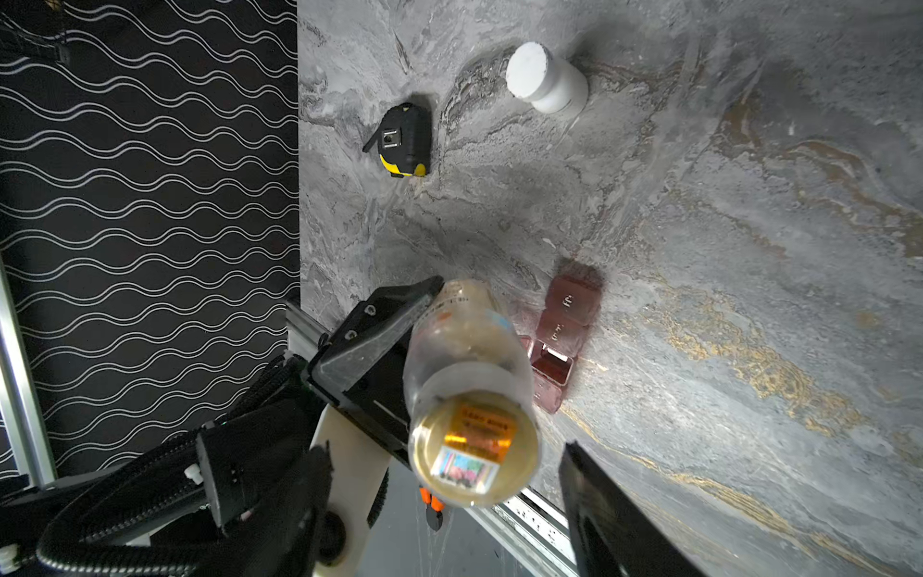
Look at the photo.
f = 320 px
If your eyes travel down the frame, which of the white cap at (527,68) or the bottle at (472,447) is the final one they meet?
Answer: The bottle.
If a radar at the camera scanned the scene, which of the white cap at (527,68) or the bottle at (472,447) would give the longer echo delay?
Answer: The white cap.
